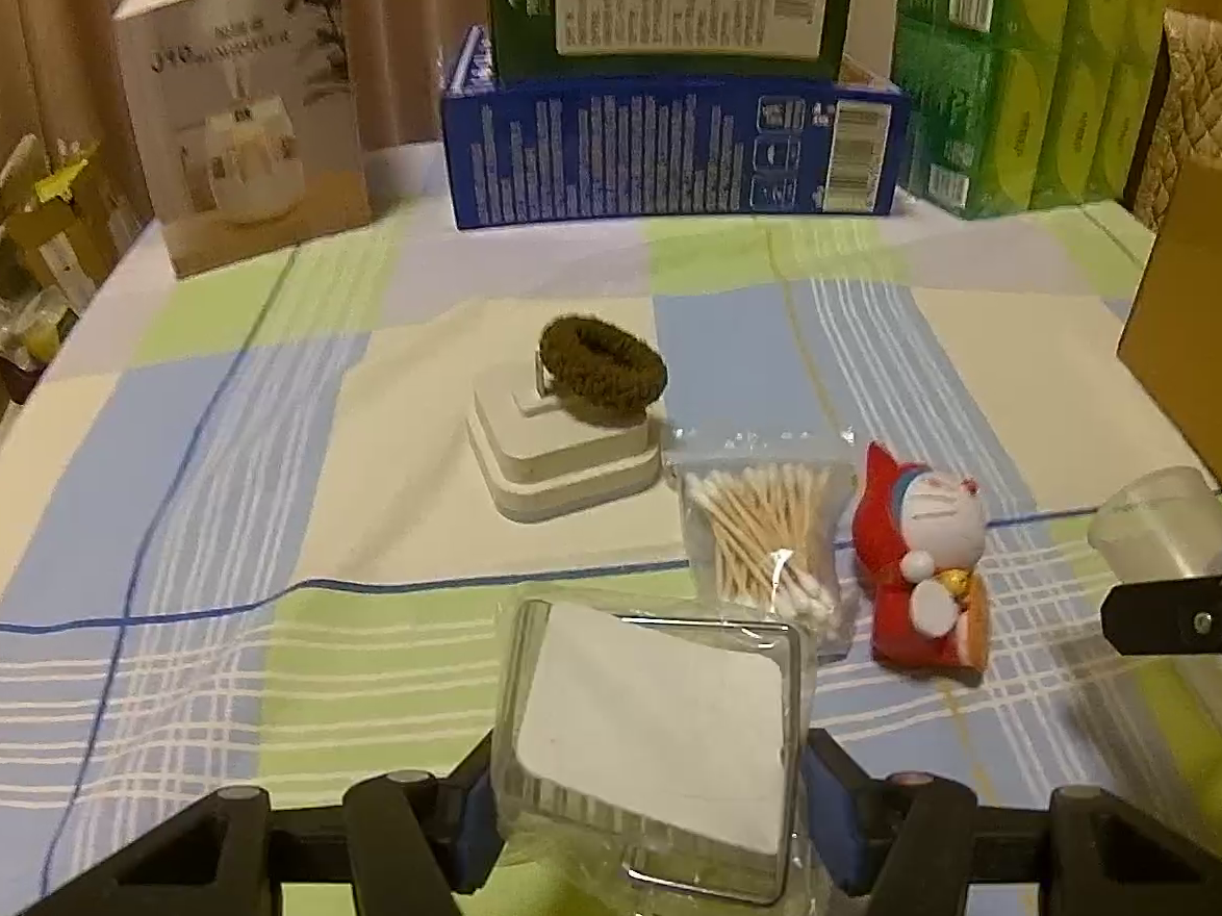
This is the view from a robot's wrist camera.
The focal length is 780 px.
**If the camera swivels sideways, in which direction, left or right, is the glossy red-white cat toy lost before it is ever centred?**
left

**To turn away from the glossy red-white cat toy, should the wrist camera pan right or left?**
left

